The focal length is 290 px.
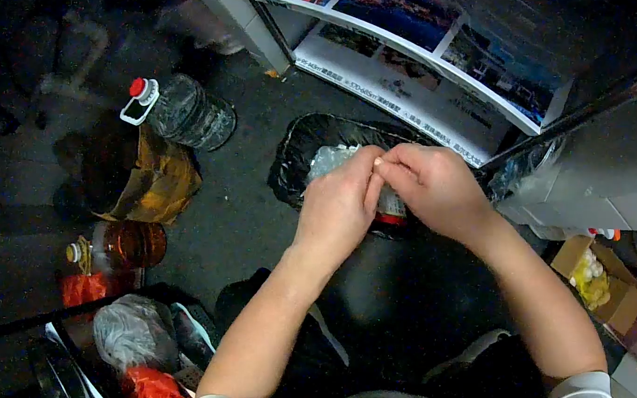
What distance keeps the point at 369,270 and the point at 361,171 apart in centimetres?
46.2

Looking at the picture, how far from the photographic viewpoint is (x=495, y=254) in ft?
0.749

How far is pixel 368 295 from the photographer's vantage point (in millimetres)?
689

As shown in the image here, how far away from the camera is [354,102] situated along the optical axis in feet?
2.372

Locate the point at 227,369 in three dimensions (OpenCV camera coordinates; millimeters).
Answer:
(-104, 182, 263)

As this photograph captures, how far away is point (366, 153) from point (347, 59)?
1.701 feet

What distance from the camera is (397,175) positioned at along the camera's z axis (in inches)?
10.92

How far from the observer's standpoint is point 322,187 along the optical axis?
293 mm

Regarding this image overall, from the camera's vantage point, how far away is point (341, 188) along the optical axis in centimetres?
28.1

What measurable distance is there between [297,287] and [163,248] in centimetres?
77.3

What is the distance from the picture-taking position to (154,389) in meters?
0.427

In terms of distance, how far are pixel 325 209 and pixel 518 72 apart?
13.77 inches

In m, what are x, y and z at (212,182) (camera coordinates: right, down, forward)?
(-0.323, -0.054, 0.838)

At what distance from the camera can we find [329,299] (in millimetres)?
711

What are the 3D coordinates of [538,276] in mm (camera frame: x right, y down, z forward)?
(206, 68, 205)

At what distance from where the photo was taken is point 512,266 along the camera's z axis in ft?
0.719

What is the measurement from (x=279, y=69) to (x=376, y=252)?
1.891ft
